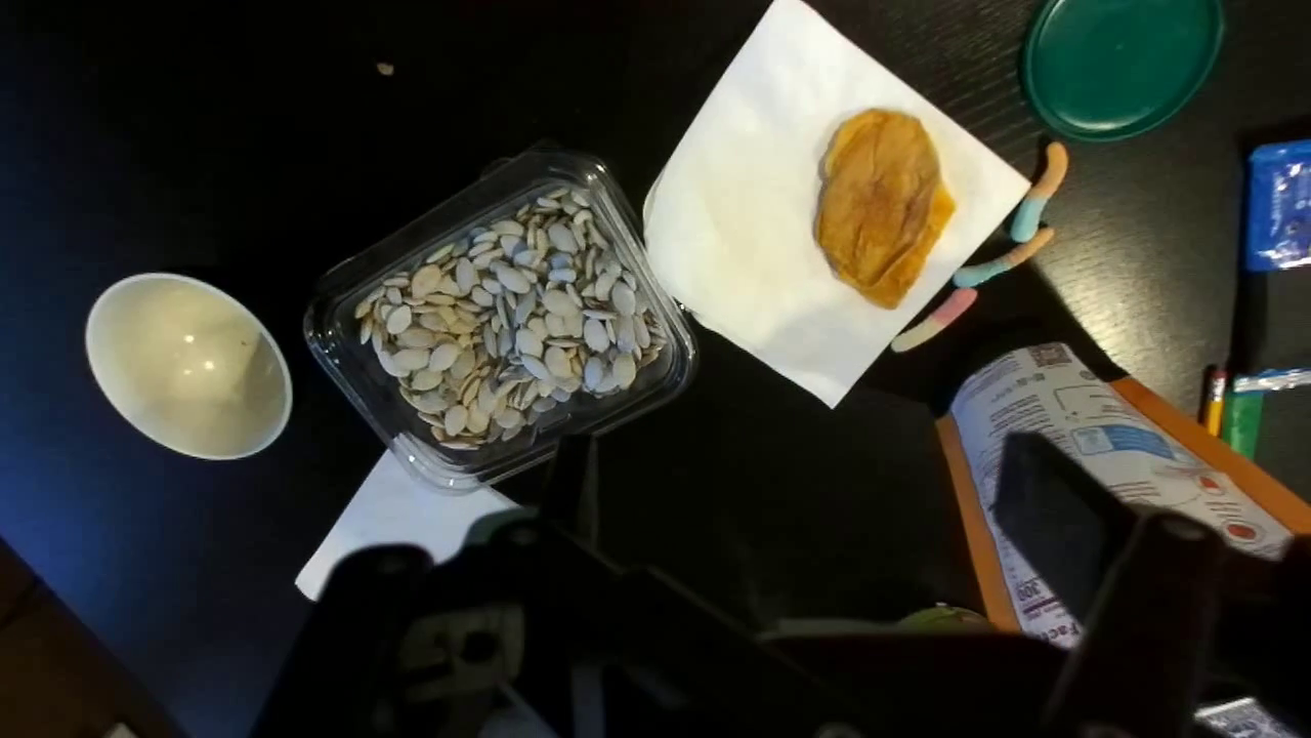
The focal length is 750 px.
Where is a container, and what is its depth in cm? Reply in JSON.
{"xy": [512, 328], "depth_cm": 43.6}
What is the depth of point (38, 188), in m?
0.451
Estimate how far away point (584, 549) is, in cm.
11.3
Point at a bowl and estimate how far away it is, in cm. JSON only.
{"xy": [189, 366], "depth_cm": 47.0}
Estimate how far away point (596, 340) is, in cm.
43.0
